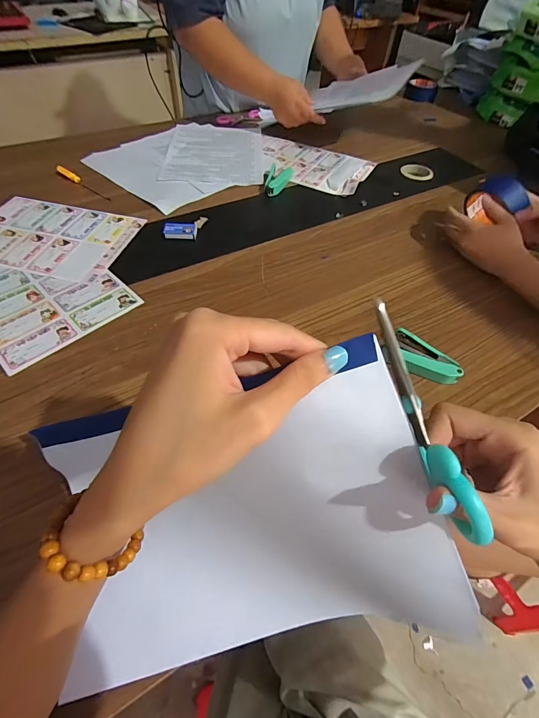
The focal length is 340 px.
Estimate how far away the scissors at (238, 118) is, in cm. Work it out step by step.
Edges: (215, 122), (259, 115)
Actual size across the view: about 11.7 cm
Size in pixels = sqrt((259 - 215)^2 + (122 - 115)^2) = 45 px
Depth = focal length * actual size / size in pixels = 340 * 11.7 / 45 = 88.4 cm
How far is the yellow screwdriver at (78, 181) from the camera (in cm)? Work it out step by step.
Edges: (55, 168), (110, 199)
Actual size across the view: about 12.2 cm
Size in pixels = sqrt((110 - 55)^2 + (199 - 168)^2) = 63 px
Depth = focal length * actual size / size in pixels = 340 * 12.2 / 63 = 65.8 cm
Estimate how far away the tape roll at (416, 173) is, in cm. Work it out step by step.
Edges: (399, 169), (433, 175)
Actual size across the view: about 7.5 cm
Size in pixels = sqrt((433 - 399)^2 + (175 - 169)^2) = 35 px
Depth = focal length * actual size / size in pixels = 340 * 7.5 / 35 = 72.9 cm
